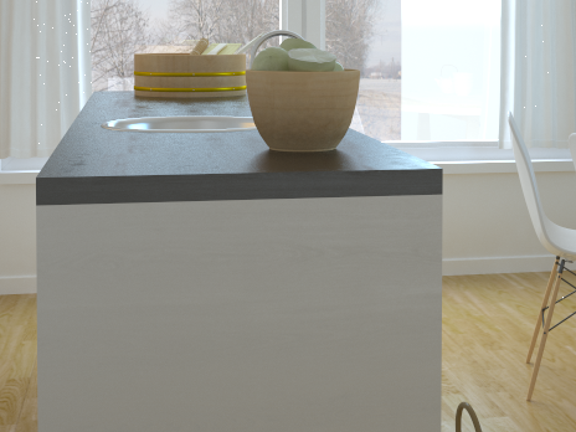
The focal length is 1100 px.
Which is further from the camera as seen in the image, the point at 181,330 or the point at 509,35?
the point at 509,35

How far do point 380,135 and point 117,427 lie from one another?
3.71m

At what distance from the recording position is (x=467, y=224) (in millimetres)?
5293

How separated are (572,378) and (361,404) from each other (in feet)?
7.26

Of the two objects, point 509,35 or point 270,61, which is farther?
point 509,35

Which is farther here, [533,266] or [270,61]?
[533,266]

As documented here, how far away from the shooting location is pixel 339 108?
1891 mm

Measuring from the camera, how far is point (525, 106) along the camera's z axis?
5.16 meters

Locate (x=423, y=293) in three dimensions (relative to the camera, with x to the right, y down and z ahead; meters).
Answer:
(0.21, 0.12, 1.71)

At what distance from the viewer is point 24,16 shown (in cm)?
476

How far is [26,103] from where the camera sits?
189 inches

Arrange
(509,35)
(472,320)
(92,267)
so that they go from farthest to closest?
(509,35), (472,320), (92,267)

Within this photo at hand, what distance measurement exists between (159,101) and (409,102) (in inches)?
84.1

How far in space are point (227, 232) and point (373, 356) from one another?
30cm

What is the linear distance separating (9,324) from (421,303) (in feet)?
10.2

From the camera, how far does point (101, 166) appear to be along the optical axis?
67.6 inches

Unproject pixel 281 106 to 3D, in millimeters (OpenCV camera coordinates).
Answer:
(-12, -187, 1874)

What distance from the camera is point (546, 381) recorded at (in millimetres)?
3713

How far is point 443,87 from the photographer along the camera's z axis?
526 centimetres

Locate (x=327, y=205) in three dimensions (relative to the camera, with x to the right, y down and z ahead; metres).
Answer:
(0.06, -0.02, 1.66)

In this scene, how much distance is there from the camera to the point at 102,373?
5.43 feet

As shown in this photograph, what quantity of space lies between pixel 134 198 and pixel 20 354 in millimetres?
2657

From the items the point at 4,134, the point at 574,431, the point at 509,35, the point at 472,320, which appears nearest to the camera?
the point at 574,431
